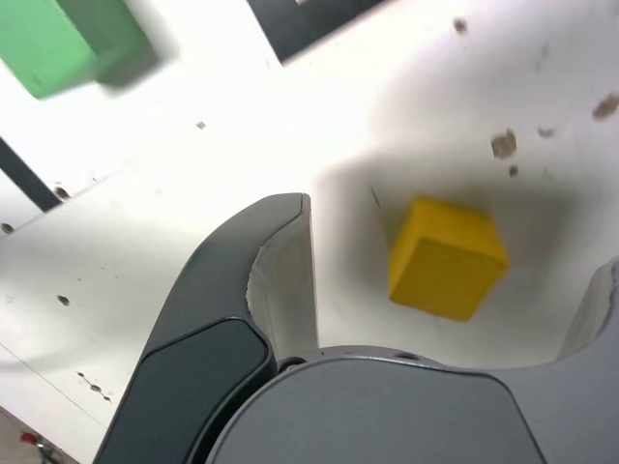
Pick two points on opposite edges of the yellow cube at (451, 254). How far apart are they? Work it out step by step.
True span: about 5.5 cm
Endpoints: (434, 312), (465, 208)
Span in pixels = sqrt((465 - 434)^2 + (312 - 208)^2) = 109 px
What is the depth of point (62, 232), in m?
0.25
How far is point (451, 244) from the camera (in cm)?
15.9
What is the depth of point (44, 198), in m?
0.24
